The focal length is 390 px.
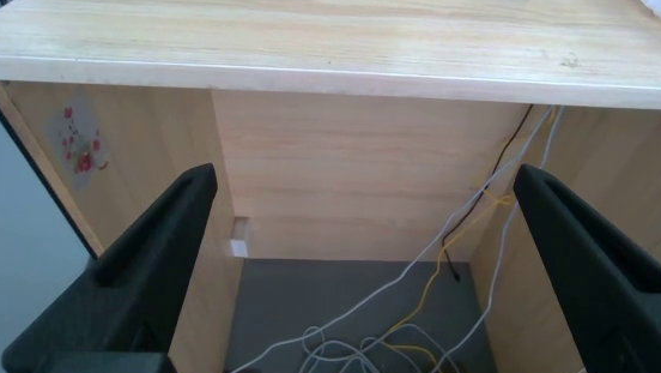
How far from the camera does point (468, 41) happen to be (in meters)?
0.328

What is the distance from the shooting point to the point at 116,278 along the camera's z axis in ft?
0.286

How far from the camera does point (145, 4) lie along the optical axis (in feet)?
1.125

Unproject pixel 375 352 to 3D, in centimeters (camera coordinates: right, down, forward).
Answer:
(12.6, 46.3, 109.1)

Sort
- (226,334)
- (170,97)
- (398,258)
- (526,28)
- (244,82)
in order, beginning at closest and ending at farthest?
(244,82) < (526,28) < (170,97) < (226,334) < (398,258)

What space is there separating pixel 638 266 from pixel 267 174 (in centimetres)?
95.7

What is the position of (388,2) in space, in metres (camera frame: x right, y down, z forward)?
(0.055, -0.173, 0.373)

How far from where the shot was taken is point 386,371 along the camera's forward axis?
1.061m

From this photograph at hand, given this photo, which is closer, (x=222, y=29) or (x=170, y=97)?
(x=222, y=29)

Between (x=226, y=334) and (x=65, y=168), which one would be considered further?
(x=226, y=334)

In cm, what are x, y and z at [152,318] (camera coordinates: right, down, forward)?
(-3.9, 2.9, 8.7)

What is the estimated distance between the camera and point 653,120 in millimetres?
612

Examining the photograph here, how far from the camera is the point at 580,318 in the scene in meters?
0.097

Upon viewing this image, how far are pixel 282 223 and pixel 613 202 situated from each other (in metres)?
0.802

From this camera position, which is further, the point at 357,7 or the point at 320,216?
the point at 320,216

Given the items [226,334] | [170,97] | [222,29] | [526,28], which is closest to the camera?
[222,29]

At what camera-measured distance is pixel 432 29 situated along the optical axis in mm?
340

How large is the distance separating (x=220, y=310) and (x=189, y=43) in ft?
2.732

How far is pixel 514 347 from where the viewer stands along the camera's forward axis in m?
1.000

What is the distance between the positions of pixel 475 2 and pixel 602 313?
14.72 inches

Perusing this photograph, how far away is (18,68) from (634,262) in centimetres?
35.5

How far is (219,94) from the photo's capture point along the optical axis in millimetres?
847

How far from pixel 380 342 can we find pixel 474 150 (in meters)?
0.590
